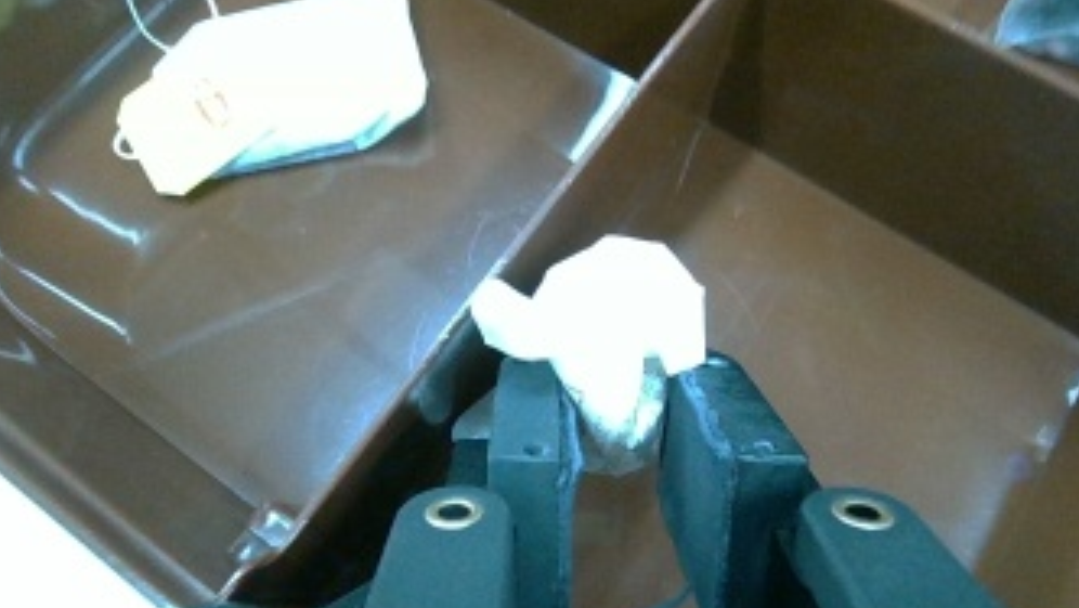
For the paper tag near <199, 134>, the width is 2.3 cm.
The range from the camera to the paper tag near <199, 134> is 14.8 cm.
